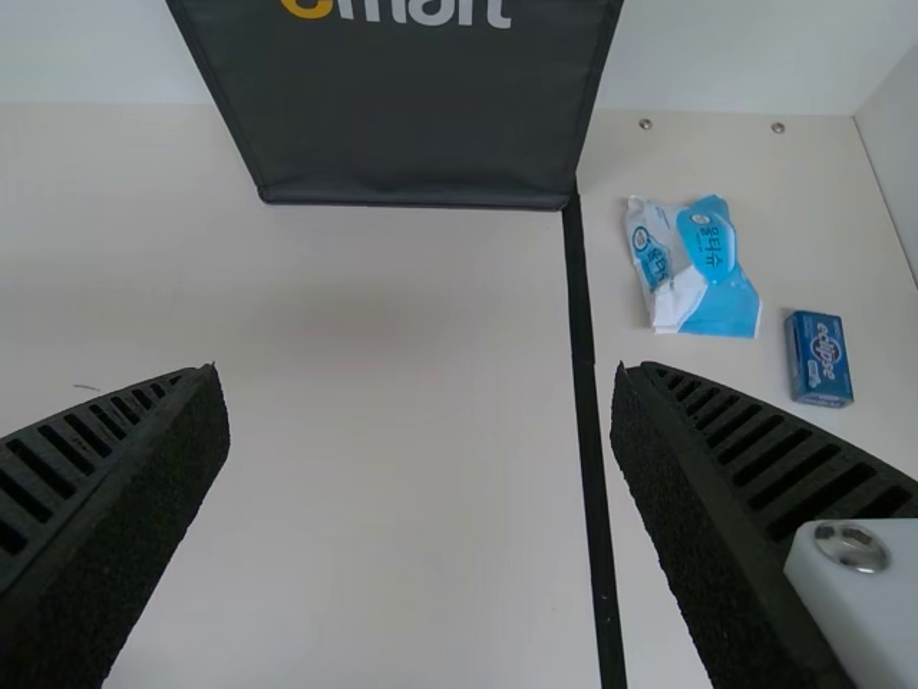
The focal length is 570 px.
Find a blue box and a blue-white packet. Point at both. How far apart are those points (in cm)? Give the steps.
Blue box: pixel (818, 350), depth ≈ 45.9 cm
Blue-white packet: pixel (696, 287), depth ≈ 45.0 cm
Offset in the image plane ≈ 11.7 cm
Depth offset = 45.9 − 45.0 = 0.9 cm
Total distance = √(offset in the image plane² + depth offset²) = √(11.7² + 0.9²) = 11.7 cm
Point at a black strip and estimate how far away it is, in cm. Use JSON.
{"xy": [575, 254], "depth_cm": 52.0}
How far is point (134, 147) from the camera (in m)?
0.57
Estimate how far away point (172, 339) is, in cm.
47.9
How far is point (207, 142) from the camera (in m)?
0.57
